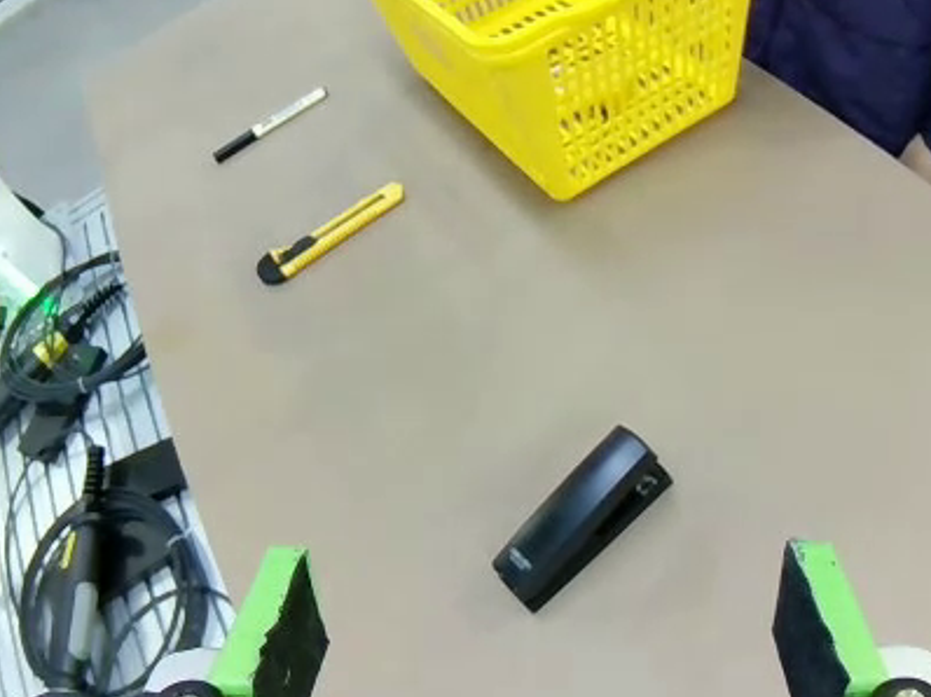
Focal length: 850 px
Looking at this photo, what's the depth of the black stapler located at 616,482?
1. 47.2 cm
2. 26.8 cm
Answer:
1. 47.2 cm
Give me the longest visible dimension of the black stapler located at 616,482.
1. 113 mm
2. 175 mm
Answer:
1. 113 mm
